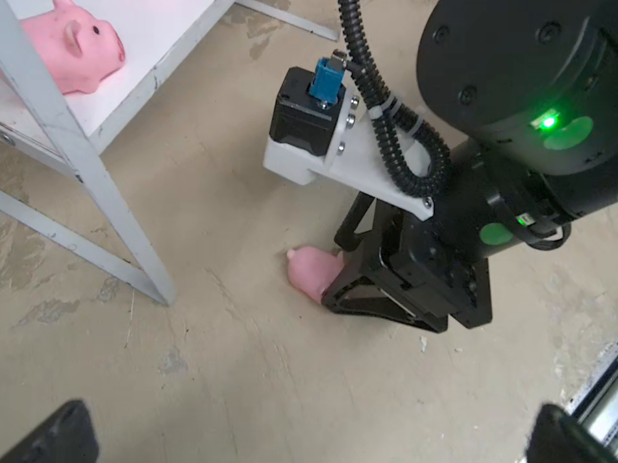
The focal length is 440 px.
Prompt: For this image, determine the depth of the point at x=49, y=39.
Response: ~16.1 centimetres

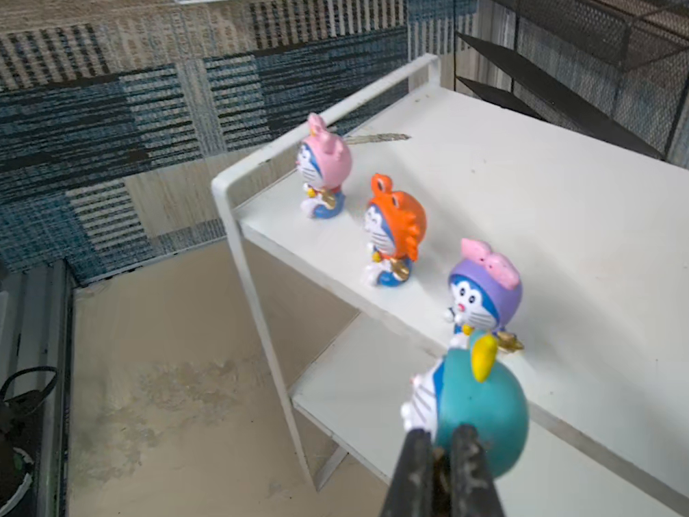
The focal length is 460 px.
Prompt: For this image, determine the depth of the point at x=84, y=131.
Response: ~68.7 centimetres

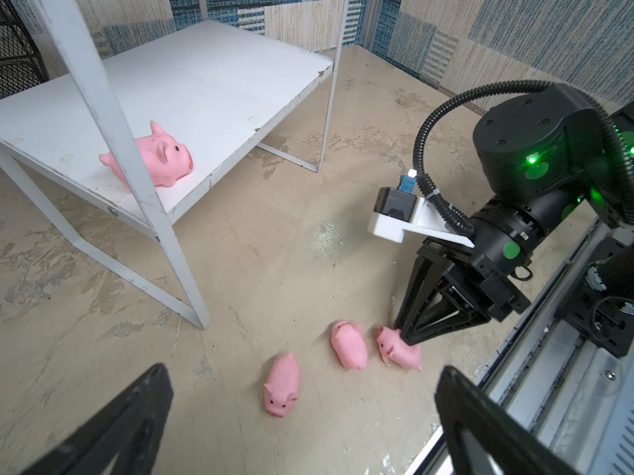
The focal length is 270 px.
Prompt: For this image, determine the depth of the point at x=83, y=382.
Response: ~24.5 centimetres

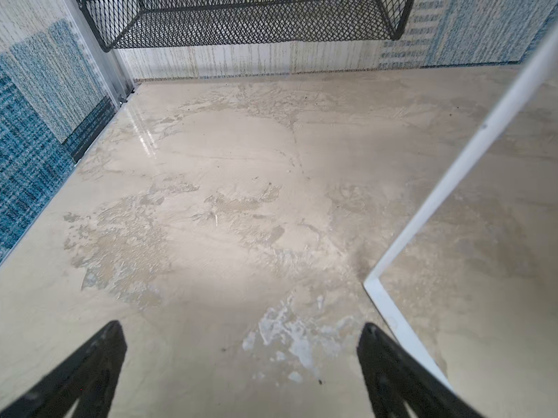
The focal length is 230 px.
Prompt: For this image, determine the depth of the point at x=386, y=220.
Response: ~21.3 centimetres

